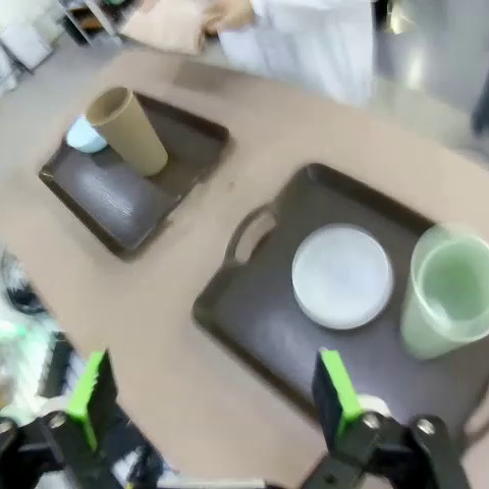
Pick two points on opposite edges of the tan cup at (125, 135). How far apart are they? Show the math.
Real size ≈ 6.8 cm
Endpoints: (113, 147), (147, 117)
Apparent size = √((147 − 113)² + (147 − 117)²) = 45 px
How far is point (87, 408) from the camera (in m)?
0.102
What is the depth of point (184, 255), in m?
0.550
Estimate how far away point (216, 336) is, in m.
0.457
